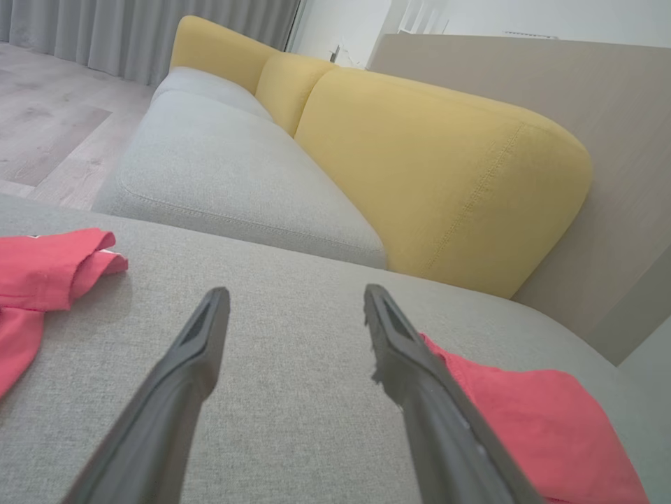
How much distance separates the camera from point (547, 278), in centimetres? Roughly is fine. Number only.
82
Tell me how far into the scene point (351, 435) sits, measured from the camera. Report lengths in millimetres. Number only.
226
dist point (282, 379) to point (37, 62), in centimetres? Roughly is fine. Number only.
336
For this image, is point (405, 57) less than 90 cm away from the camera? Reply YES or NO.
NO
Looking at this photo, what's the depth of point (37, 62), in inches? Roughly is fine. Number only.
90
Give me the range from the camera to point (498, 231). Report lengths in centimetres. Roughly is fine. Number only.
71
